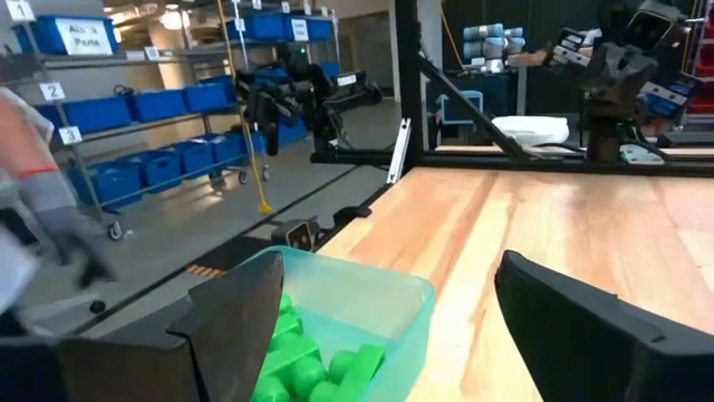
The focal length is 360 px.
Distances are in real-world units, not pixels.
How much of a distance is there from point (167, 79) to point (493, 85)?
3189 millimetres

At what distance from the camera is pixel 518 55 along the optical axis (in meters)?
2.52

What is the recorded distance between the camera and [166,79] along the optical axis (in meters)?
3.72

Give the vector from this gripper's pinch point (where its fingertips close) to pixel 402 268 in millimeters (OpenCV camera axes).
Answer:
(41, 61, 326)

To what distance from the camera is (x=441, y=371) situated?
11.41 inches

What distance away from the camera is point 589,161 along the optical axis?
0.67 m

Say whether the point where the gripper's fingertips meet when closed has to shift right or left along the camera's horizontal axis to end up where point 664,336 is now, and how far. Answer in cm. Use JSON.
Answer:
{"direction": "right", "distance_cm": 4.0}

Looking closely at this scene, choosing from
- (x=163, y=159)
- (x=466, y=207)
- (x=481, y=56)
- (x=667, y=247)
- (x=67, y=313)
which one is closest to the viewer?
(x=667, y=247)

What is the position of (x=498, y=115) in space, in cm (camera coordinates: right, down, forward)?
(100.7, -62.7, 260.7)

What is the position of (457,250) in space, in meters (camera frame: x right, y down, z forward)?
(0.126, 0.061, 0.460)

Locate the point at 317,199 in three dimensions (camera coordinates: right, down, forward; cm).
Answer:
(-33.1, -2.5, 290.3)

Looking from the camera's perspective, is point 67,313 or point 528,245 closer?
point 528,245

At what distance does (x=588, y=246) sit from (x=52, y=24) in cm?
322.0

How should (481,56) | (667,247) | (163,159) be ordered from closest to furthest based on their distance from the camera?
1. (667,247)
2. (481,56)
3. (163,159)

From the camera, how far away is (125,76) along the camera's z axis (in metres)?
3.45

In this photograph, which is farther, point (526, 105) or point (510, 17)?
point (510, 17)

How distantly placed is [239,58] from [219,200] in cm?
150.1

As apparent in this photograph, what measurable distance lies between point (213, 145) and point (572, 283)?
144.01 inches

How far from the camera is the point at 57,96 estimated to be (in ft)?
8.08

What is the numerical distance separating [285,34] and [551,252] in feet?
13.44

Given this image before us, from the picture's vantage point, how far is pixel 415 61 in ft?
2.37

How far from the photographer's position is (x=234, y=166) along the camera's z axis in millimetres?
3746

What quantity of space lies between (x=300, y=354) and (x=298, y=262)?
11.3 cm

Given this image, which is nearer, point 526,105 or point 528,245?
point 528,245

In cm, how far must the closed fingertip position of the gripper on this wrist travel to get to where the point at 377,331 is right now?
25.2

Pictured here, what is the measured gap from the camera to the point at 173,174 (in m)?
3.17

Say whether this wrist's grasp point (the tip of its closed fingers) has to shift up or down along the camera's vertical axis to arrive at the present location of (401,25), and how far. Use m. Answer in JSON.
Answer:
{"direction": "up", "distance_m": 0.367}
